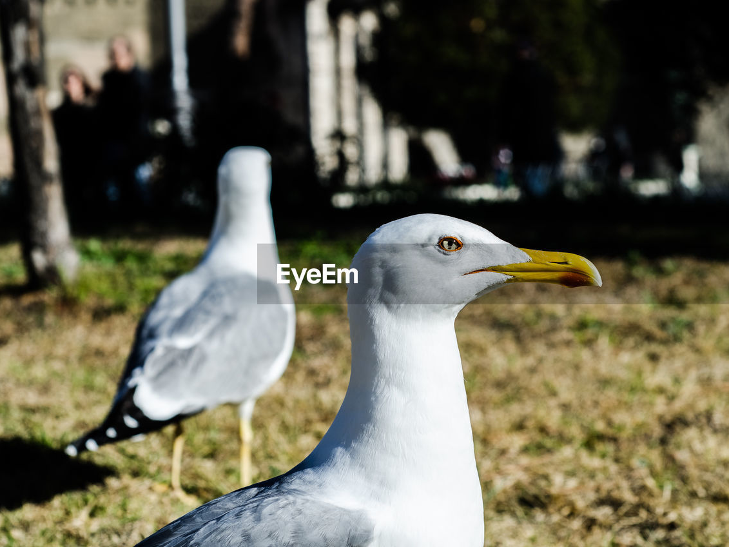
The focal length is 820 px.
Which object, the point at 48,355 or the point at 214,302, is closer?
the point at 214,302

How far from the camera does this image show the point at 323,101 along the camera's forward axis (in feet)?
62.7

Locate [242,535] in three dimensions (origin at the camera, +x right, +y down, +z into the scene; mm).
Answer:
(-243, 519, 1625)

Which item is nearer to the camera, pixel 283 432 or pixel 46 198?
pixel 283 432

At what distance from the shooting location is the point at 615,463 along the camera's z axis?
11.2 feet

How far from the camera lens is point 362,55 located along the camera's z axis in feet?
71.6

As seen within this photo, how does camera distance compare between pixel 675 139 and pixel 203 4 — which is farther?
pixel 675 139

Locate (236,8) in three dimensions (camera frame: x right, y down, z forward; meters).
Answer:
(-2.69, -5.57, 17.18)

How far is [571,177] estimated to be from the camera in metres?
16.2

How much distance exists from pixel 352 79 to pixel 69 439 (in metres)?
18.4

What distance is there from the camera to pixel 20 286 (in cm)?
603

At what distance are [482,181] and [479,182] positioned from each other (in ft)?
2.19

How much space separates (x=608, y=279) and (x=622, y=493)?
385 cm

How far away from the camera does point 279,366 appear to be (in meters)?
3.17

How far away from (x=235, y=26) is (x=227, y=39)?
12.7 inches

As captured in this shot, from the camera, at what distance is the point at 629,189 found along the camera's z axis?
41.3ft

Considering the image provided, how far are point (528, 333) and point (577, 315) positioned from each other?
1.89ft

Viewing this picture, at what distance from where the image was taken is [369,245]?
5.83 ft

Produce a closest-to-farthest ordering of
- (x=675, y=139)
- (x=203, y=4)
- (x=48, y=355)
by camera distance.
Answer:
1. (x=48, y=355)
2. (x=203, y=4)
3. (x=675, y=139)

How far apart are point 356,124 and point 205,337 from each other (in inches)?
722

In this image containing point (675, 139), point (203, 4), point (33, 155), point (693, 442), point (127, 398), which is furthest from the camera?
point (675, 139)

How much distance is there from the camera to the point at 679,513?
2905 mm

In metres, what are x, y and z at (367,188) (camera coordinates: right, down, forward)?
(0.05, -1.30, 12.55)
